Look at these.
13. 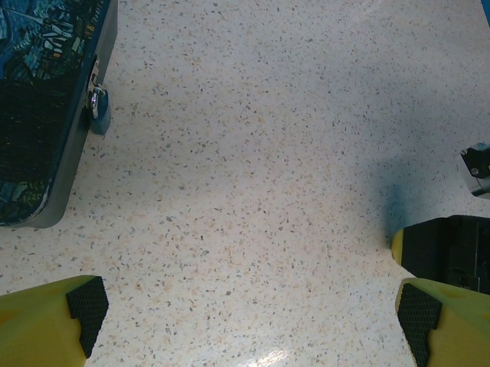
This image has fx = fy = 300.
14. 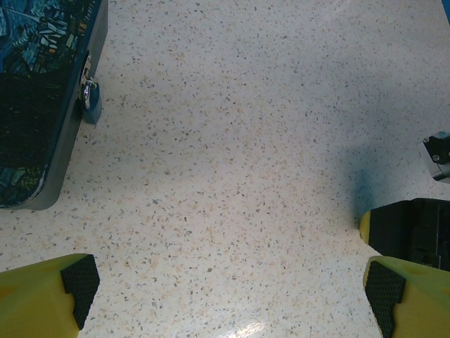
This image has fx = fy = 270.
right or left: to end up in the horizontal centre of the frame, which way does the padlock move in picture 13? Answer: right
